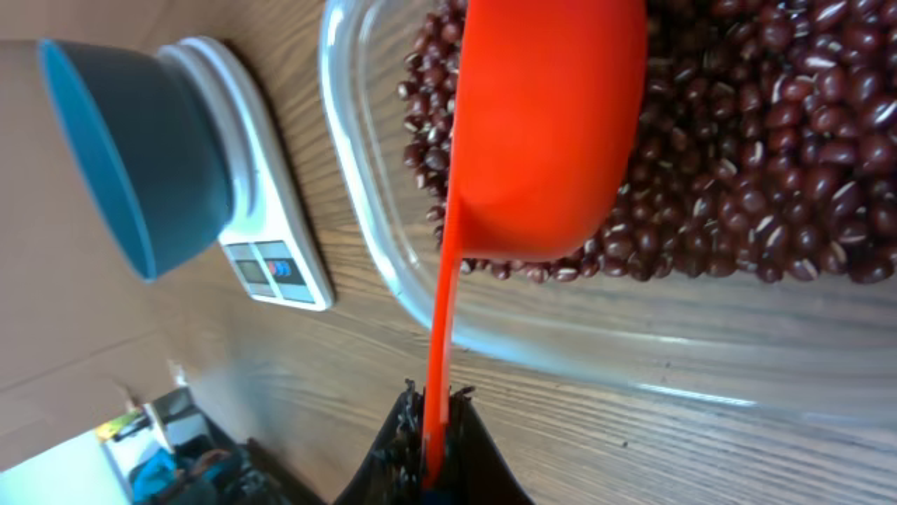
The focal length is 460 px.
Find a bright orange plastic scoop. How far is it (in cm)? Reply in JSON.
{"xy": [552, 54], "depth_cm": 8.6}
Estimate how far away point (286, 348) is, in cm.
47.7
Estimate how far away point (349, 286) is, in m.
0.334
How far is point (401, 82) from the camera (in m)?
0.147
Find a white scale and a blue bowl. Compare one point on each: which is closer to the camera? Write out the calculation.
White scale: at (266, 240), depth ~ 35.6 cm
Blue bowl: at (132, 117), depth ~ 25.9 cm
Depths: 25.9 < 35.6
Closer to the camera: blue bowl
